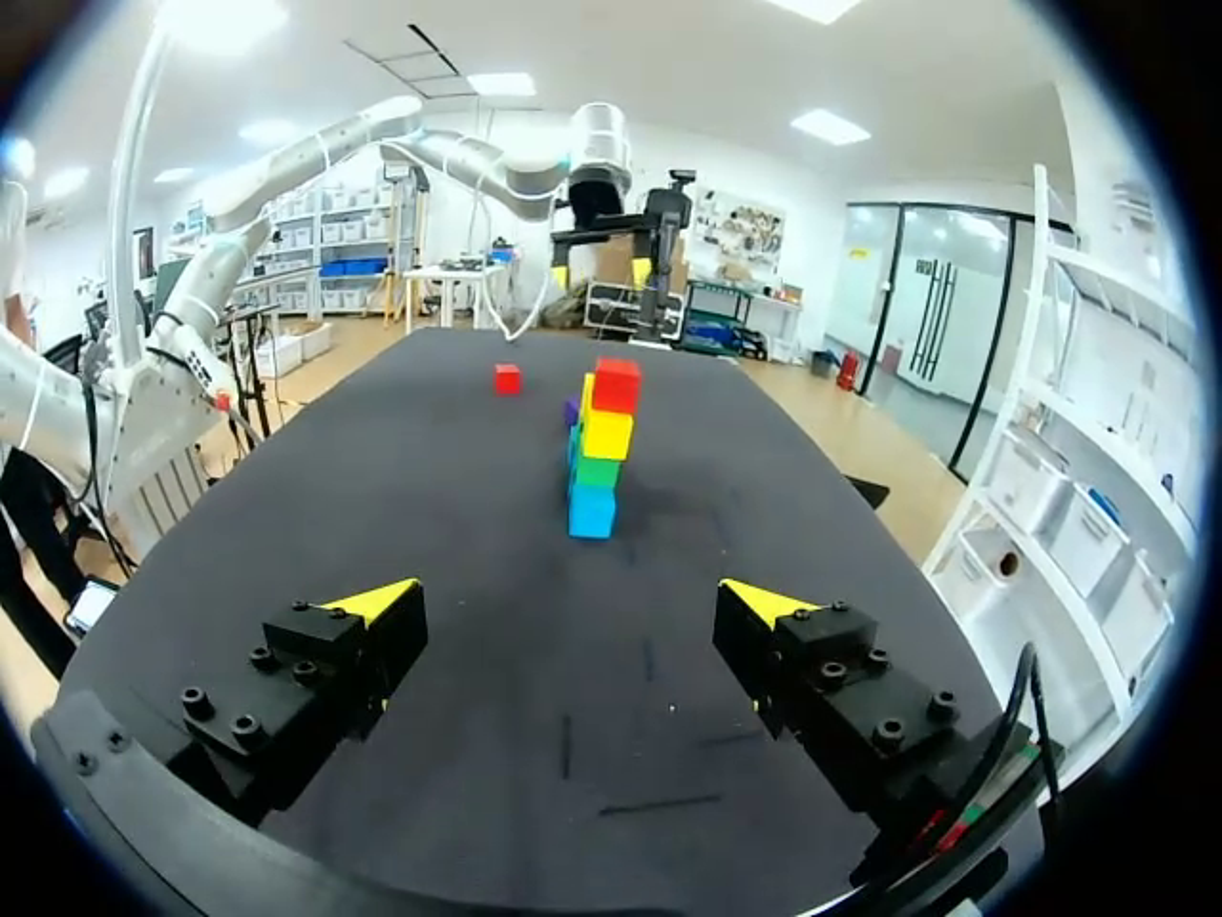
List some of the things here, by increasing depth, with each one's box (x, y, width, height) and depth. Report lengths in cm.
1. red cube: [592, 357, 50, 58], 27.0 cm
2. yellow cube: [580, 409, 54, 53], 27.8 cm
3. green cube: [575, 449, 47, 40], 28.7 cm
4. blue cube: [569, 483, 48, 56], 28.9 cm
5. red cube: [495, 363, 26, 32], 50.8 cm
6. white table: [403, 264, 103, 70], 209.1 cm
7. white storage bin: [256, 336, 48, 42], 237.3 cm
8. white storage bin: [300, 323, 32, 38], 277.2 cm
9. cardboard box: [594, 237, 95, 59], 373.3 cm
10. red fire extinguisher: [836, 352, 23, 40], 383.3 cm

